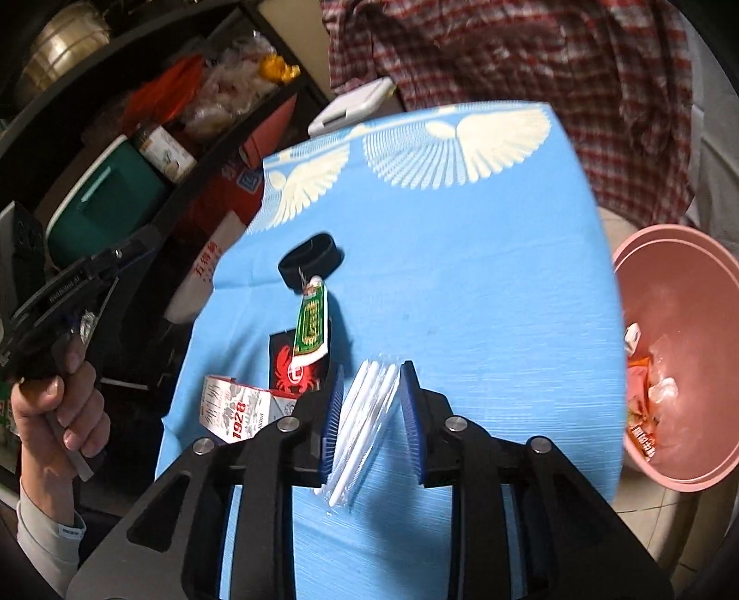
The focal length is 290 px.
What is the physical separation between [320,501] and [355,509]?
0.093ft

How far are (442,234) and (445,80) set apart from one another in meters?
0.595

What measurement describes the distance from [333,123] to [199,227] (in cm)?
36.3

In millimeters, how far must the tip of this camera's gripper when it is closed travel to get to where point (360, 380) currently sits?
49

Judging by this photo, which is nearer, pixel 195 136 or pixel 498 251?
pixel 498 251

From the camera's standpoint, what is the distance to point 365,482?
0.148 meters

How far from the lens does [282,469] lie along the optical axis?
61 mm

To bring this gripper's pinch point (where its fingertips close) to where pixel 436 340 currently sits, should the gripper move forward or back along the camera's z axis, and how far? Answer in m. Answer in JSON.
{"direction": "forward", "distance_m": 0.052}

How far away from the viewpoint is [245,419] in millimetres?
161

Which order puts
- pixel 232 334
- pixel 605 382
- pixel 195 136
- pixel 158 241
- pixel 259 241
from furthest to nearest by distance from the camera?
pixel 195 136 → pixel 259 241 → pixel 232 334 → pixel 158 241 → pixel 605 382

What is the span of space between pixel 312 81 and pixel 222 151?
0.410 meters

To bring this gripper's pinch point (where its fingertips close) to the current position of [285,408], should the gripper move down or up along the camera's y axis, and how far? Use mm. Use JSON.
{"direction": "down", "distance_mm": 28}

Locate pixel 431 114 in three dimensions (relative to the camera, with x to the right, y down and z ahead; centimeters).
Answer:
(8.9, -27.3, 33.7)

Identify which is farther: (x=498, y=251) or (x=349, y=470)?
(x=498, y=251)

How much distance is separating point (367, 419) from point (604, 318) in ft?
0.508

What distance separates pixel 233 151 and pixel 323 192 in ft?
0.873

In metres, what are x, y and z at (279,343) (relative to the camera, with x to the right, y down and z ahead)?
(-0.075, 0.034, 0.226)

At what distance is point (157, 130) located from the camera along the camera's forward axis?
1.068ft

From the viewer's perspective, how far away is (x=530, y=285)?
165 mm

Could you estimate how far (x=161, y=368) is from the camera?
46.8 cm

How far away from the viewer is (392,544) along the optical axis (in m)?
0.118

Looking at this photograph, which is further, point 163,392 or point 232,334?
point 163,392

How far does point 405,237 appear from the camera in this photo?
0.253 metres

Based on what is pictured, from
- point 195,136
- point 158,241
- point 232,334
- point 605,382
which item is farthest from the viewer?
point 195,136

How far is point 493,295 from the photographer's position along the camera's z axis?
177mm

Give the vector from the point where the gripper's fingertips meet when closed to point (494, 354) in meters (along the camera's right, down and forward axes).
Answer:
(0.073, -0.006, 0.026)

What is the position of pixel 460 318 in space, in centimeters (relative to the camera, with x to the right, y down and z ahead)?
(6.0, 1.0, 18.1)
